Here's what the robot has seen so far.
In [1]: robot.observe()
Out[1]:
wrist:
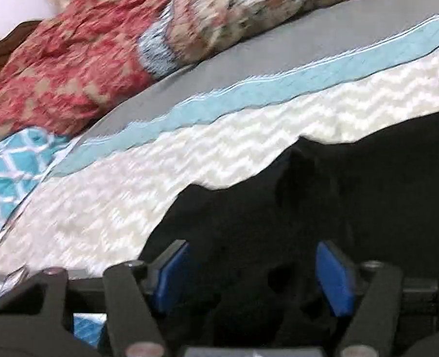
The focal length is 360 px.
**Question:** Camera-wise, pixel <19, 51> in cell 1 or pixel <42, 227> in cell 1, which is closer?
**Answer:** pixel <42, 227> in cell 1

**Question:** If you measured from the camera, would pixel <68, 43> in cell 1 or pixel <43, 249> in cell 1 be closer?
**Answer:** pixel <43, 249> in cell 1

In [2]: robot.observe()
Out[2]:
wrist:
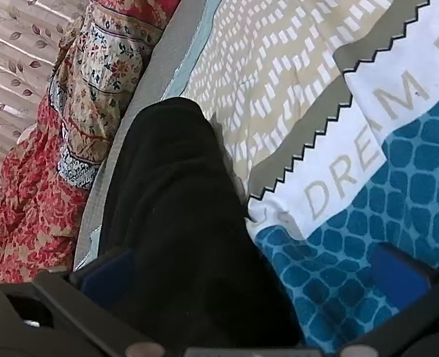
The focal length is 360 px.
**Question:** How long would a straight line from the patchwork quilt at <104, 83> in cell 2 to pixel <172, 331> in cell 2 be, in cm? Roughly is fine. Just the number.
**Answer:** 66

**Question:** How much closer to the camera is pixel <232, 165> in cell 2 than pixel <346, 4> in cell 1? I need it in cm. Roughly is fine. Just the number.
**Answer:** 31

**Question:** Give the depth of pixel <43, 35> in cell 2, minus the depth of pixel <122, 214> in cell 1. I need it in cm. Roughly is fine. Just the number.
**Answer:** 81

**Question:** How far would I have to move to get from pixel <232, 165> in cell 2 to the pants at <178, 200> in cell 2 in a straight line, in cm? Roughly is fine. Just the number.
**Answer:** 6

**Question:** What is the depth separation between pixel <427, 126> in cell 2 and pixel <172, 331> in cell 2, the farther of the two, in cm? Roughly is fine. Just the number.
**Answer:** 6

